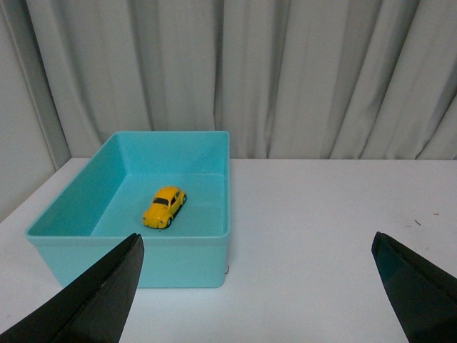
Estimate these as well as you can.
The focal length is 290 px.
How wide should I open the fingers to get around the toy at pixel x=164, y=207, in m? About 0.045 m across.
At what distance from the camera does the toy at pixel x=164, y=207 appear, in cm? Somewhere near 45.7 cm.
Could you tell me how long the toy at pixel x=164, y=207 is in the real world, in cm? That's around 8.1 cm.
